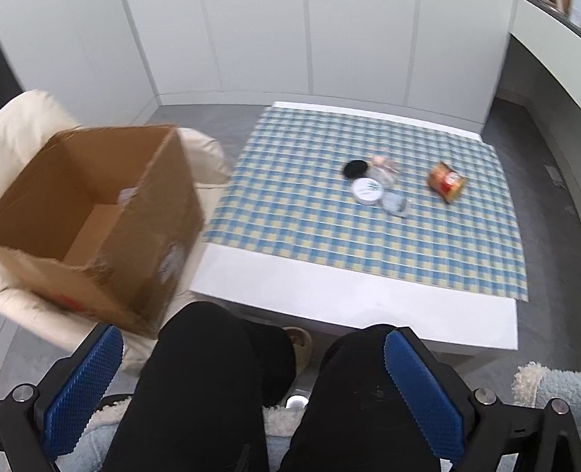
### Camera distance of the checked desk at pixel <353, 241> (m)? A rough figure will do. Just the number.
0.51

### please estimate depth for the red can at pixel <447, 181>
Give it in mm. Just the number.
524

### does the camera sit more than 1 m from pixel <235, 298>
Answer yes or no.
no

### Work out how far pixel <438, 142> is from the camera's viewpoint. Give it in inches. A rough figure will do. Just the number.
26

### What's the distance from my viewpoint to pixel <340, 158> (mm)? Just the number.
630

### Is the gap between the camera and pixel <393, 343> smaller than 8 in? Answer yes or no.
yes

